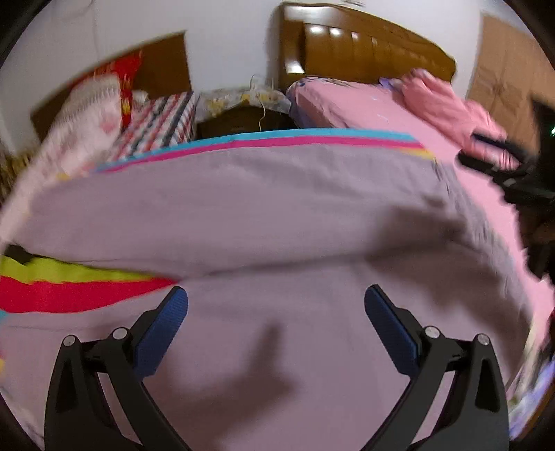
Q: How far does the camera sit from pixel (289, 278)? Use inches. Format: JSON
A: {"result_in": 7.8}
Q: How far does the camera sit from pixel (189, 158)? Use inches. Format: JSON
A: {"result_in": 11.8}
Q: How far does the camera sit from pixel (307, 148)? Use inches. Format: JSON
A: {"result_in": 12.5}
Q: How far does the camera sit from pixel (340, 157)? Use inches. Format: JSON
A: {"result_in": 12.2}
